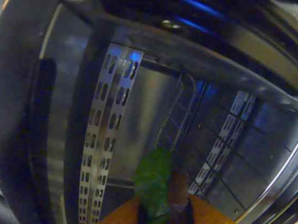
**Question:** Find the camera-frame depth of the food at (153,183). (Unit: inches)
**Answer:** I'd estimate 4.4 in.

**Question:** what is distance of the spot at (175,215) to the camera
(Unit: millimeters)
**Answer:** Depth: 91 mm.

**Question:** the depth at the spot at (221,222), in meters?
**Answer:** That's 0.075 m.

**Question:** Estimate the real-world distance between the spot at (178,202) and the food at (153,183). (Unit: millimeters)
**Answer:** approx 24 mm

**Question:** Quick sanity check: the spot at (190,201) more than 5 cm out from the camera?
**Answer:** yes

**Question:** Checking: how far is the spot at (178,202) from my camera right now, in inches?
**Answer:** 3.8 in or so.

